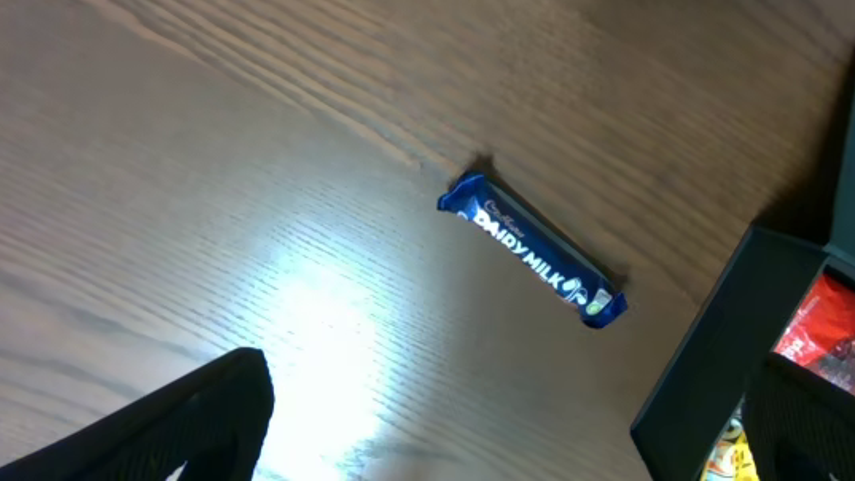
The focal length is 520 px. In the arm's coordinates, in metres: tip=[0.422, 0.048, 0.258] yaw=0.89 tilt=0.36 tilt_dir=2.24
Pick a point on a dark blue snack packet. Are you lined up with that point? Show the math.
Dark blue snack packet: pixel (476, 199)
Where the gripper would land: (470, 210)
Error right in the image ≈ 0.004 m
Error up in the image ≈ 0.006 m
Image right, in the arm's axes = (cos(yaw), sin(yaw)) = (cos(0.89), sin(0.89)) = (0.629, 0.777)
Image up, in the arm's axes = (-sin(yaw), cos(yaw)) = (-0.777, 0.629)
Move = error right × image right + error up × image up = 0.004 × (0.629, 0.777) + 0.006 × (-0.777, 0.629) = (-0.002, 0.007) m
New position = tip + move = (0.422, 0.048) + (-0.002, 0.007) = (0.420, 0.055) m
Length of the move = √((-0.002)² + 0.007²) = 0.007 m
Lined up (within 0.02 m)? 0.007 < 0.02, so yes
